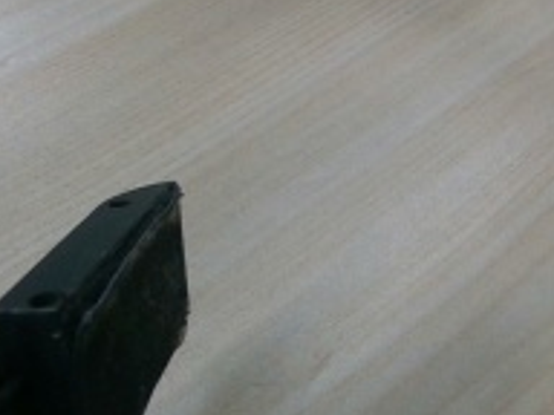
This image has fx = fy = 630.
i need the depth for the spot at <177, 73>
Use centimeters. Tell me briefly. The spot at <177, 73> has a depth from the camera of 16.4 centimeters.
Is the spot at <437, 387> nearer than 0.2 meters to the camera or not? Yes
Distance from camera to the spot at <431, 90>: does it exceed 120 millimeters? Yes
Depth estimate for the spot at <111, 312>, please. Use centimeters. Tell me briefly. The spot at <111, 312> sits 7.6 centimeters from the camera.
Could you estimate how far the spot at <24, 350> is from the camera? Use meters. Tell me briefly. The camera is separated from the spot at <24, 350> by 0.069 meters.
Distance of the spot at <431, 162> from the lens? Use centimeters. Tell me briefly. The camera is separated from the spot at <431, 162> by 14.5 centimeters.
